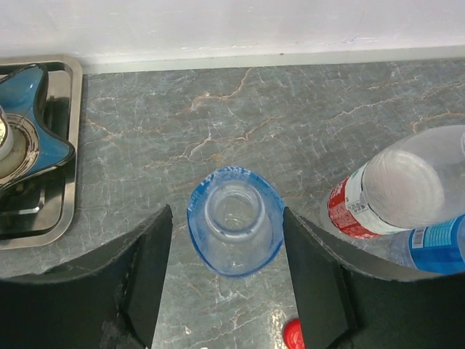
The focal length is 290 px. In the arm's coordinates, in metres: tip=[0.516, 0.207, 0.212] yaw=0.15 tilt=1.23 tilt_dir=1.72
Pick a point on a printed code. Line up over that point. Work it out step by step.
Printed code: at (418, 235)
Where the gripper would land: (228, 251)
Gap right in the picture ~ 0.188 m
Gap up in the picture ~ 0.008 m
Picture right, in the arm's axes = (cos(yaw), sin(yaw)) = (cos(0.15), sin(0.15)) = (0.989, 0.149)
Picture up, in the arm's axes = (-sin(yaw), cos(yaw)) = (-0.149, 0.989)
Move = gap right * picture right + gap up * picture up = 0.188 * (0.989, 0.149) + 0.008 * (-0.149, 0.989) = (0.185, 0.036) m
Target = tip + move = (0.516, 0.207) + (0.185, 0.036) = (0.701, 0.243) m
Distance to move = sqrt(0.185**2 + 0.036**2) = 0.188 m
Lined up before the move (within 0.02 m)? 0.188 >= 0.02, so no
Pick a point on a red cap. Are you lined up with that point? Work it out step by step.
Red cap: at (293, 336)
Where the gripper would land: (228, 251)
Gap right in the picture ~ 0.067 m
Gap up in the picture ~ -0.087 m
Picture right, in the arm's axes = (cos(yaw), sin(yaw)) = (cos(0.15), sin(0.15)) = (0.989, 0.149)
Picture up, in the arm's axes = (-sin(yaw), cos(yaw)) = (-0.149, 0.989)
Move = gap right * picture right + gap up * picture up = 0.067 * (0.989, 0.149) + (-0.087) * (-0.149, 0.989) = (0.079, -0.076) m
Target = tip + move = (0.516, 0.207) + (0.079, -0.076) = (0.595, 0.131) m
Distance to move = sqrt(0.079**2 + (-0.076)**2) = 0.110 m
Lined up (within 0.02 m)? 0.110 >= 0.02, so no
